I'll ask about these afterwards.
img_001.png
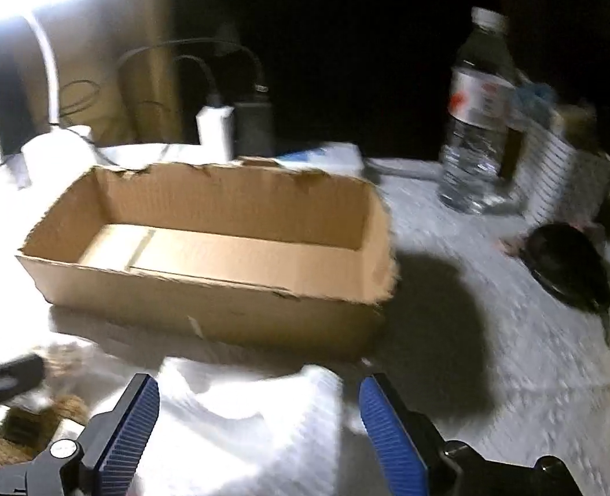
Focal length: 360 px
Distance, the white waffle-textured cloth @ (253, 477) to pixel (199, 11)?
Somewhere around 62.3 centimeters.
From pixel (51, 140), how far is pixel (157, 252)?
Somewhere around 23.5 centimeters.
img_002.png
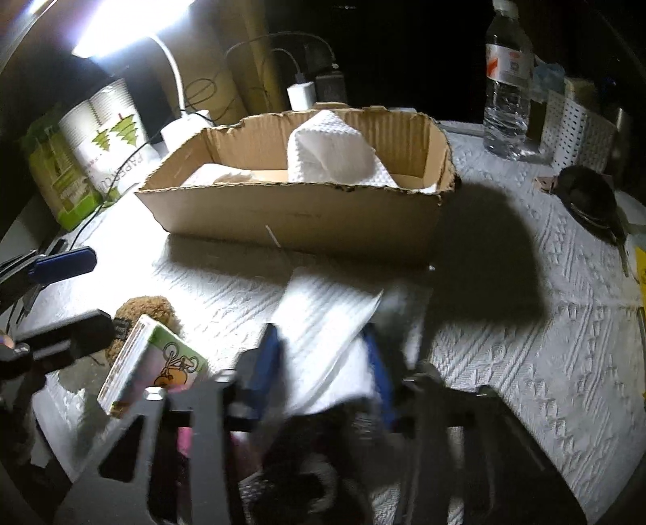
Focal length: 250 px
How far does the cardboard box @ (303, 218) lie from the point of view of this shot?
Somewhere near 15.2 centimeters.
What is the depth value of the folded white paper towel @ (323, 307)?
Around 15.3 centimeters.
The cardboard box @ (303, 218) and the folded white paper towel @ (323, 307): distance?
Around 5.7 centimeters.
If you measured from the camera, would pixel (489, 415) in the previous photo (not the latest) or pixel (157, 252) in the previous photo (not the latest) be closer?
Pixel (489, 415) in the previous photo (not the latest), by the look of it.
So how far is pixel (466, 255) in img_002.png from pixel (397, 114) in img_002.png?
My estimate is 13.6 centimeters.
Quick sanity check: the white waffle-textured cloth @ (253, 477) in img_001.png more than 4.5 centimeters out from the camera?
yes
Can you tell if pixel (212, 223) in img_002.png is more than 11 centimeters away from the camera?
yes
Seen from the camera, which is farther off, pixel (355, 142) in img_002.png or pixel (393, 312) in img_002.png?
Pixel (355, 142) in img_002.png is further.
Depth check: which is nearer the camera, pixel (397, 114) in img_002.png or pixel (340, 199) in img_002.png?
Pixel (340, 199) in img_002.png is nearer the lens.
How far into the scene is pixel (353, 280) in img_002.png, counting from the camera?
Roughly 16.5 centimeters.
